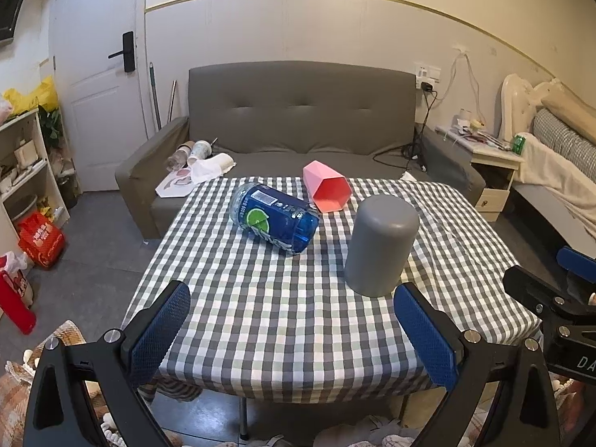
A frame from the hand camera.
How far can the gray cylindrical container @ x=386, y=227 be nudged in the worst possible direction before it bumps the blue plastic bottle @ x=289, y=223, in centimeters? about 6.3 centimetres
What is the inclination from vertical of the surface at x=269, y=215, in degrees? about 35 deg
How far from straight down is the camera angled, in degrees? about 53 deg
